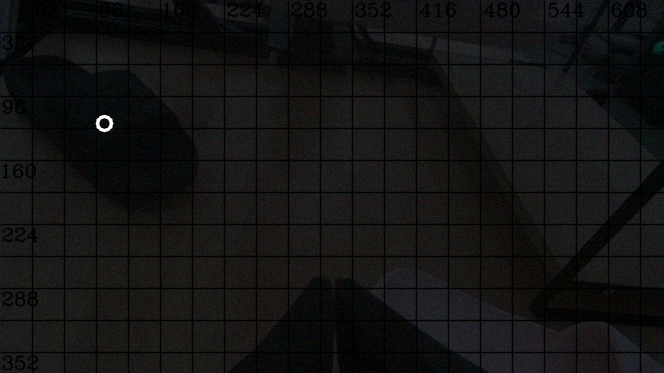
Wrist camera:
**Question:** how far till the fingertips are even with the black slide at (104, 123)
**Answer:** roughly 24.7 cm

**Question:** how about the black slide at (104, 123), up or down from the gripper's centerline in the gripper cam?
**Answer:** up

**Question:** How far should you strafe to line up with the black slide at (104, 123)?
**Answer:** left 16.6 cm

